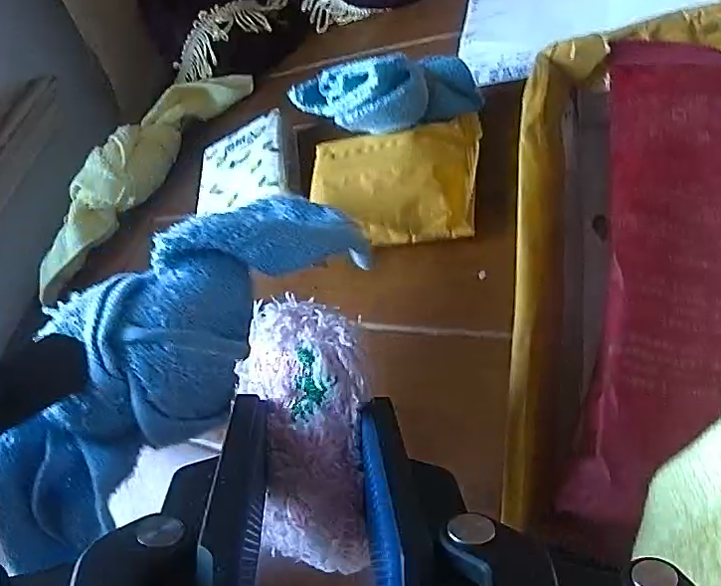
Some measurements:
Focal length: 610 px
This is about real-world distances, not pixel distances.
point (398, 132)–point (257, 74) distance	7.9 in
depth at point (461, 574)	3.0 in
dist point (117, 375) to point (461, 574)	4.5 in
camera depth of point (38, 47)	16.7 in
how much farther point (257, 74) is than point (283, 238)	9.5 in
